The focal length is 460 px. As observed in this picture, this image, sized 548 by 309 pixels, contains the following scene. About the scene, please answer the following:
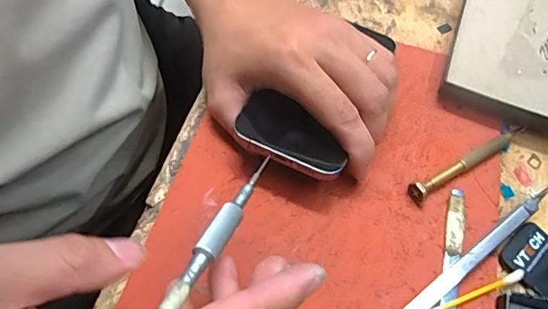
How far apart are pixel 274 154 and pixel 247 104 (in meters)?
0.040

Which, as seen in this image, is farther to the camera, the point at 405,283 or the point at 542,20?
the point at 542,20

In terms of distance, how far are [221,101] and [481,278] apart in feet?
0.632

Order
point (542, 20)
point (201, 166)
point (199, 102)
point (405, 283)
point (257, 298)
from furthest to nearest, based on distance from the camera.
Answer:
point (542, 20), point (199, 102), point (201, 166), point (405, 283), point (257, 298)

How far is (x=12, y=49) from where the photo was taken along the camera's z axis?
0.823 feet

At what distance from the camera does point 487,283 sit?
0.869 feet

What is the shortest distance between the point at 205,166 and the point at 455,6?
267 millimetres

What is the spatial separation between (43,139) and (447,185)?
0.850 ft

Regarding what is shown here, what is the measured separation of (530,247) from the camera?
278 mm

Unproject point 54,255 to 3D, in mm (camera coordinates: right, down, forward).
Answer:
(-83, 38, 178)

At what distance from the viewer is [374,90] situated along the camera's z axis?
0.890 ft

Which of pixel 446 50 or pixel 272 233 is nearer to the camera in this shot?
pixel 272 233

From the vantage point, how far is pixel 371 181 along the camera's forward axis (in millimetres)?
295

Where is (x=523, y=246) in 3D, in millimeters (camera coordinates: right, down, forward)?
(157, 58, 278)

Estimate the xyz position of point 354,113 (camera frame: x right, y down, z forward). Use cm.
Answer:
(4.7, -2.4, 26.4)

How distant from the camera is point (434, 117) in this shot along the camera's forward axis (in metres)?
0.326

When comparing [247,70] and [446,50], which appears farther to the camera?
[446,50]

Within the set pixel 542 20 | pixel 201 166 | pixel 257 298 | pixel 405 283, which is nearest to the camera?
pixel 257 298

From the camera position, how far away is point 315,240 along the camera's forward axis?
272mm

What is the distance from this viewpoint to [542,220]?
29.5 centimetres

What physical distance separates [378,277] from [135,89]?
229 millimetres

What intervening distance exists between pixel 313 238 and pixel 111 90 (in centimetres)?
17.9

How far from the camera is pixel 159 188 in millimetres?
288
